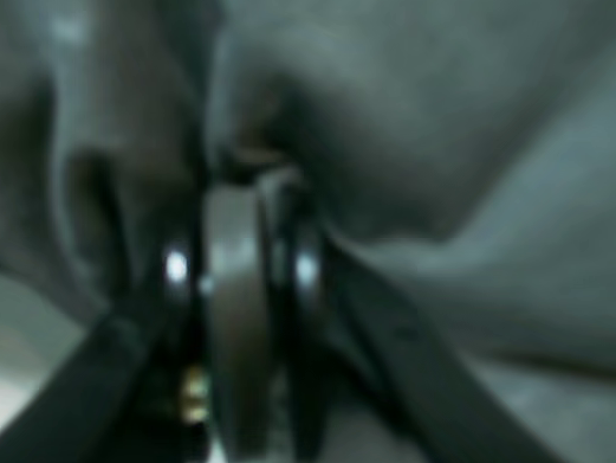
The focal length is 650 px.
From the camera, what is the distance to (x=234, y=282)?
0.092 metres

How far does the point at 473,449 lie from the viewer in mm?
64

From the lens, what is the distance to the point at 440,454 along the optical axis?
0.206ft

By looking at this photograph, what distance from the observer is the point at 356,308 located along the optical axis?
0.288 ft

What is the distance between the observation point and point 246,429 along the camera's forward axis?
3.81 inches

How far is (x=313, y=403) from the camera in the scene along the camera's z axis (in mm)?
96
